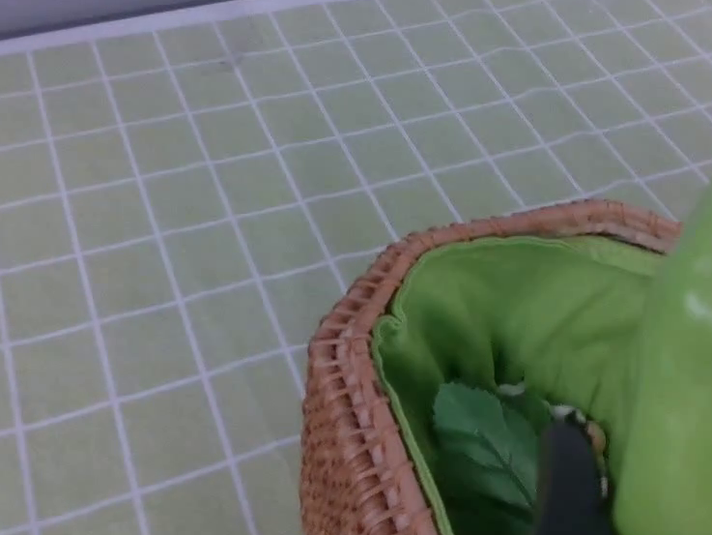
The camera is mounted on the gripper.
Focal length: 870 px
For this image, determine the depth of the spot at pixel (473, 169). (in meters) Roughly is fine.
0.53 meters

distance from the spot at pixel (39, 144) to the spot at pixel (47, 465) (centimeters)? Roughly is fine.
22 centimeters

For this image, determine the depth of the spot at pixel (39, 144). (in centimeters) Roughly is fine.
54 centimeters

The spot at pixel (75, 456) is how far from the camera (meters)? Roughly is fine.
0.40 meters

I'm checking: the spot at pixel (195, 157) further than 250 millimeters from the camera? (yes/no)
yes

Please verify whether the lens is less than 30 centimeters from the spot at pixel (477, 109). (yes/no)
no

